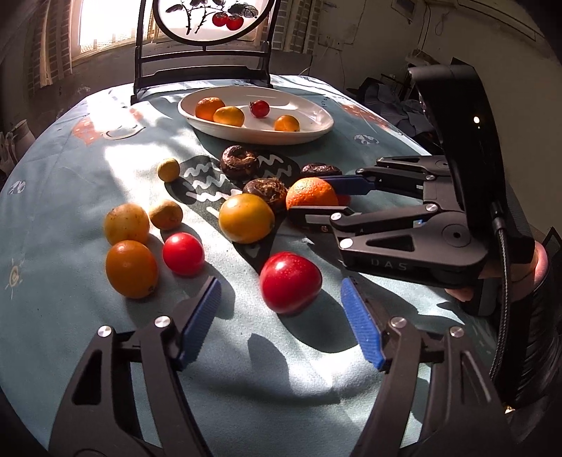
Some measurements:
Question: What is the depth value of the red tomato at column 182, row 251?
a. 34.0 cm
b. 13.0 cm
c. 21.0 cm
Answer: b

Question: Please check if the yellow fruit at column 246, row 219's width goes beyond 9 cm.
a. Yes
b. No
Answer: b

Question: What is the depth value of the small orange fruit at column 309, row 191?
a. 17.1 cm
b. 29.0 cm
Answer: a

